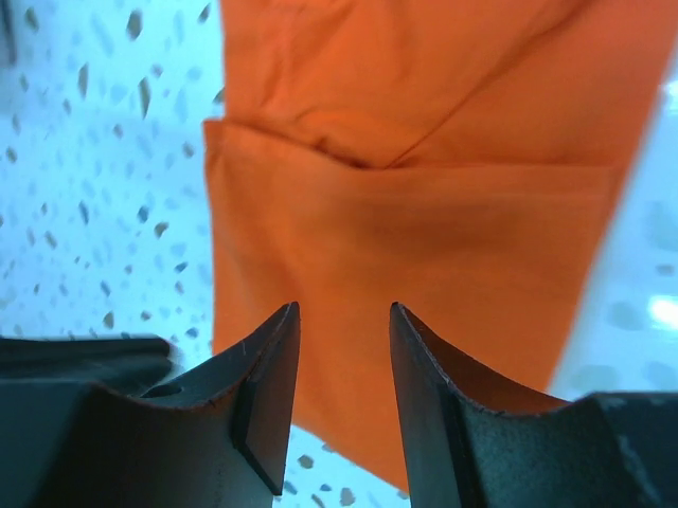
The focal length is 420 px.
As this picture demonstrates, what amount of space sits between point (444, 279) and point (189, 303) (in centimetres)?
22.1

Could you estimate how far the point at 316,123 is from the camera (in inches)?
8.12

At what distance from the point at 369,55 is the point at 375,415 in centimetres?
19.4

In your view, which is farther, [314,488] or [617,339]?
[314,488]

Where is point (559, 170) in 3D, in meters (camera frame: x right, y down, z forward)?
(0.083, -0.035, 0.162)

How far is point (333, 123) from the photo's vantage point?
20.2 cm

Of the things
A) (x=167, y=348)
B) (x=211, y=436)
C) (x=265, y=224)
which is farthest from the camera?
(x=265, y=224)

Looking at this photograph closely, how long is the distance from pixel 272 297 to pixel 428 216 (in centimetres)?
11.5

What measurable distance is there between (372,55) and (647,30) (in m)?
0.10

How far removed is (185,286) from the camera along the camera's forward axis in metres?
0.33

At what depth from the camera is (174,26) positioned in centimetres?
25.7

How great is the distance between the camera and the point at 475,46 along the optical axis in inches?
6.48

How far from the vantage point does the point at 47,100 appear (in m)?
0.35

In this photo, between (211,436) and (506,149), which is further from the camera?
(506,149)

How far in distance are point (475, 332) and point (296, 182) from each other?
118mm

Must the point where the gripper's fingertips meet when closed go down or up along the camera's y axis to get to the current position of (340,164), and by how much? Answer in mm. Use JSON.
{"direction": "up", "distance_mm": 64}

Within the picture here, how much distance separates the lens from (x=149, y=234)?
0.33 m

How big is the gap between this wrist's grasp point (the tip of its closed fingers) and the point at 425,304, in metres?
0.07

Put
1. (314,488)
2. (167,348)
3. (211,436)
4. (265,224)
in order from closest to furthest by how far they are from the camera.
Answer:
1. (211,436)
2. (167,348)
3. (265,224)
4. (314,488)

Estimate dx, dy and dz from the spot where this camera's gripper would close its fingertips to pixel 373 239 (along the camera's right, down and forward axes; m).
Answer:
(0.015, -0.028, 0.063)

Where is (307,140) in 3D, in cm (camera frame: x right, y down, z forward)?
(-2.0, -6.1, 21.3)

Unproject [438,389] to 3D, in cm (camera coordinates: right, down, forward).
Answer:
(1.6, 2.2, 7.2)

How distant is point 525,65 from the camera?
159 millimetres

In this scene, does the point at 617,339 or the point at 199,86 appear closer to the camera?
the point at 617,339

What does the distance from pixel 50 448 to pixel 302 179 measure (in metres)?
0.19

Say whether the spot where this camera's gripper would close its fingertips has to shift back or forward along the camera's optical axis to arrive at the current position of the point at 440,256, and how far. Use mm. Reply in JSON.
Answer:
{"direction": "forward", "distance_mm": 49}

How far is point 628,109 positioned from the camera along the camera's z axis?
0.15 m
